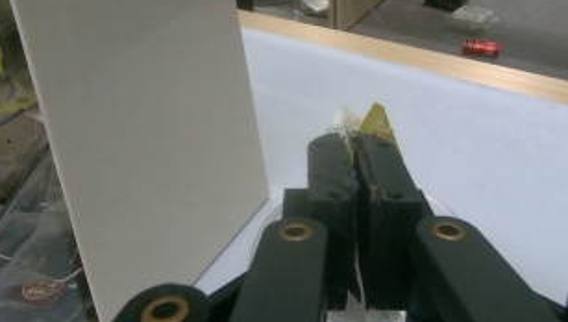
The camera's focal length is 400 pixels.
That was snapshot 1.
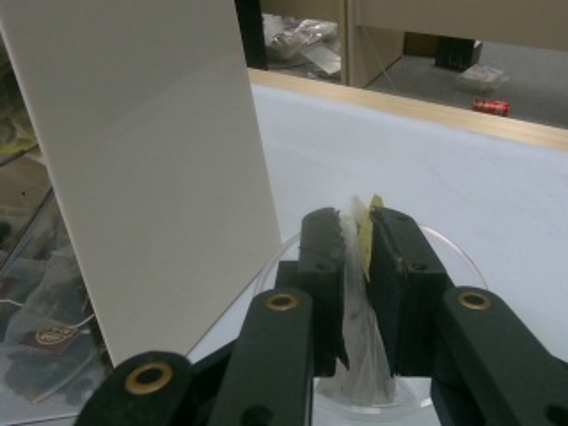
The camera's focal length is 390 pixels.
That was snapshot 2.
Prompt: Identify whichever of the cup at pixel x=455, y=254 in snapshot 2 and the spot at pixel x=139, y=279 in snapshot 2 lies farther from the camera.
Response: The cup at pixel x=455, y=254 in snapshot 2, it's more distant.

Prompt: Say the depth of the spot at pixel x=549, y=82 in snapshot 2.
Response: That's 1631 millimeters.

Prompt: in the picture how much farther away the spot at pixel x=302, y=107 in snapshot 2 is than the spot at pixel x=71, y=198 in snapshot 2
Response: 265 millimeters.

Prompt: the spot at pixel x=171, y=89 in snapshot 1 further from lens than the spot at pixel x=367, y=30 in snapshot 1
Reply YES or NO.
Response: NO.

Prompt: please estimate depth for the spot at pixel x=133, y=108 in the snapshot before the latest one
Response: Maybe 153 millimeters.

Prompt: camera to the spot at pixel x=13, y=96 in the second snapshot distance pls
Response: Looks like 120 millimeters.

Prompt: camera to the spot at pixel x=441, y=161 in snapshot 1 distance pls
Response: 275 millimeters.

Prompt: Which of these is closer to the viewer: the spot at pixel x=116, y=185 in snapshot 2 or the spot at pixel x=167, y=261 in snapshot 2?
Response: Should be the spot at pixel x=116, y=185 in snapshot 2.

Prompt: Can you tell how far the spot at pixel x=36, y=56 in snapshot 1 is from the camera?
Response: The spot at pixel x=36, y=56 in snapshot 1 sits about 118 millimeters away.

